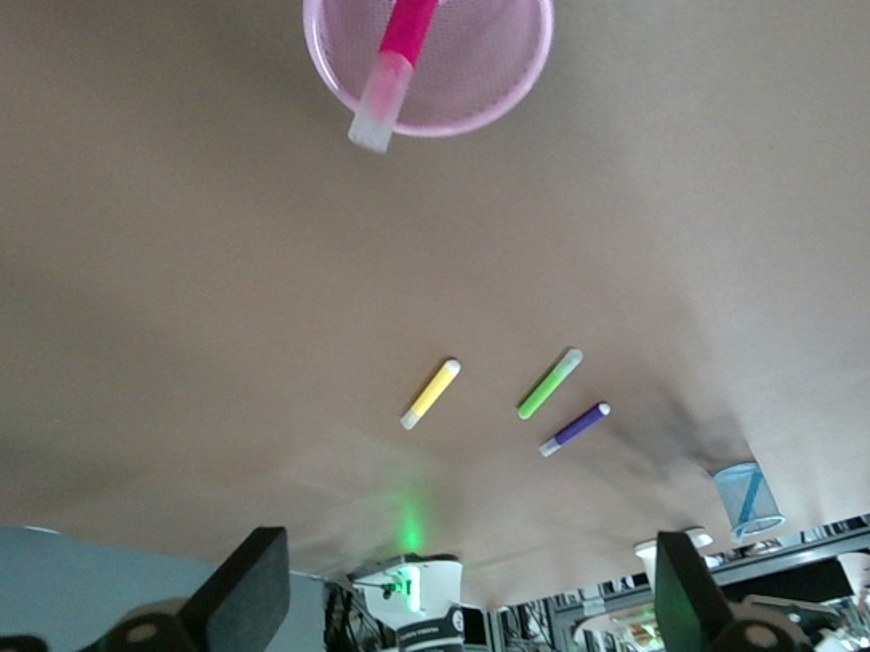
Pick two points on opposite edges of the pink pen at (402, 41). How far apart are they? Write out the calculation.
Physical size: about 1.5 cm
Endpoints: (383, 35), (422, 49)
Apparent size = sqrt((422 - 383)^2 + (49 - 35)^2) = 41 px
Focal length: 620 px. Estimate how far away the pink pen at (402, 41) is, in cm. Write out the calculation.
Depth = focal length * physical size / apparent size = 620 * 1.5 / 41 = 22.7 cm
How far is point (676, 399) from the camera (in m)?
0.77
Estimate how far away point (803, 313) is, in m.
0.64
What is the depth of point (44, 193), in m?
0.36
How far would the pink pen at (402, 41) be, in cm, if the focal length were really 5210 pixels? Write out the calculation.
Depth = focal length * physical size / apparent size = 5210 * 1.5 / 41 = 190.6 cm
